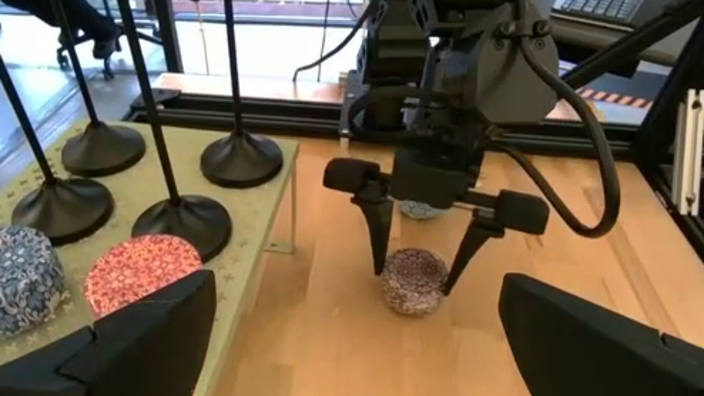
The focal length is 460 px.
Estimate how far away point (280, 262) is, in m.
0.490
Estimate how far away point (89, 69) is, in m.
2.772
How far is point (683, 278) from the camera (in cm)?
48.2
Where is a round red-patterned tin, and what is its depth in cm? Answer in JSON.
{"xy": [143, 264], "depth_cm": 25.1}
